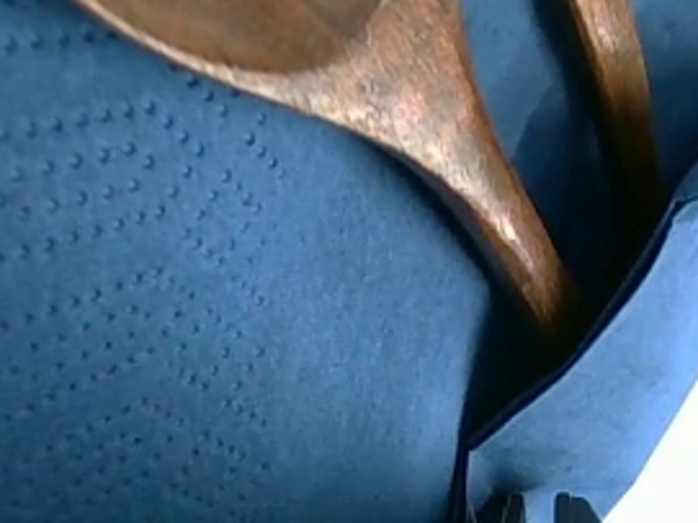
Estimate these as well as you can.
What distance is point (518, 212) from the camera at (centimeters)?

10.9

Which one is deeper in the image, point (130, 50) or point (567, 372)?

point (567, 372)

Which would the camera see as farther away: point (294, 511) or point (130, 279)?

point (294, 511)

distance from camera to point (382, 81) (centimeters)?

8.6

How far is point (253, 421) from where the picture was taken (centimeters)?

9.2

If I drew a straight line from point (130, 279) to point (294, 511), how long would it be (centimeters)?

3.5

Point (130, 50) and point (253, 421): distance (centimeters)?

3.6

